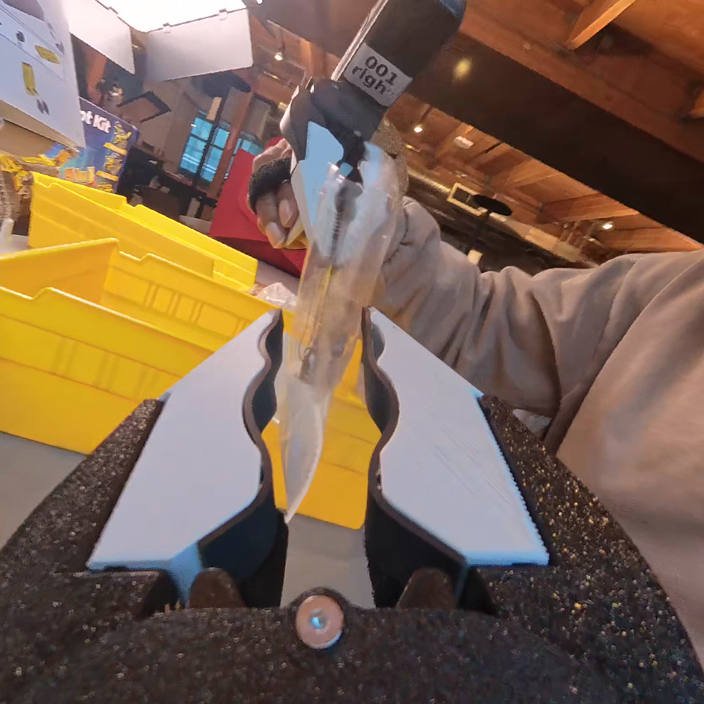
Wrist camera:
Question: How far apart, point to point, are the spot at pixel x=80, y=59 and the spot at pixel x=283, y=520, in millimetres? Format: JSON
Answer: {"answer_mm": 735}

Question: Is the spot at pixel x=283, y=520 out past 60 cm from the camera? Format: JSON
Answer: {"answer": false}

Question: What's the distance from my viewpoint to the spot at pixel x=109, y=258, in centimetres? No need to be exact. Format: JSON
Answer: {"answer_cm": 39}

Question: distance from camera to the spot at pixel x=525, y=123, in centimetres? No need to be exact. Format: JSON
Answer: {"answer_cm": 375}

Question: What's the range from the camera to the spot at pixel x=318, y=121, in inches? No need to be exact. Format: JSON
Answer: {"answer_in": 10}

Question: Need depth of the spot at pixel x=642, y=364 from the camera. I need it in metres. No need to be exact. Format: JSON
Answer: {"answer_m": 0.36}

